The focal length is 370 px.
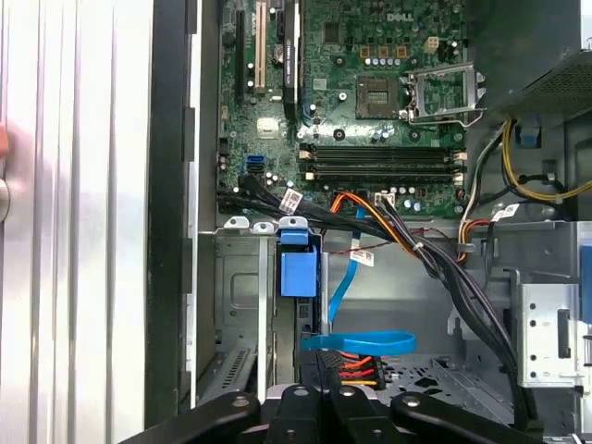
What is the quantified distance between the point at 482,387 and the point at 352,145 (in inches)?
9.75

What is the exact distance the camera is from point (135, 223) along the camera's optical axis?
1.253 ft

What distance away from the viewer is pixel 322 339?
0.706ft

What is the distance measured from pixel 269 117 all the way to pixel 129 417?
34.0 centimetres

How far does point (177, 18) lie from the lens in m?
0.209

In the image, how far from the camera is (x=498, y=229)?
29.6cm

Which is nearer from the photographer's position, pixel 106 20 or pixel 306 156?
pixel 306 156

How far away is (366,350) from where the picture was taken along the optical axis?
0.212m

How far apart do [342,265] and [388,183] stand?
0.303ft

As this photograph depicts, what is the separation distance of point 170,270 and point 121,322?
8.60 inches

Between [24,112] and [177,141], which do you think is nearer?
[177,141]

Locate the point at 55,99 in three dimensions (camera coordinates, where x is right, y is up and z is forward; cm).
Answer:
(-25.7, 13.8, 38.9)

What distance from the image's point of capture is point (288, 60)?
0.981 feet

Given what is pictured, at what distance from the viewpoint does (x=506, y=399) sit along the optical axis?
11.30 inches

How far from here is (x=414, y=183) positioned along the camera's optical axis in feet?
1.176

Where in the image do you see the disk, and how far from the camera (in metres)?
(298, 278), 0.221 metres

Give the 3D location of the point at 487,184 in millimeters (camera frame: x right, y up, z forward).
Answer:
(196, 44, 371)

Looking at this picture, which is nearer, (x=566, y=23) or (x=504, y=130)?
(x=566, y=23)
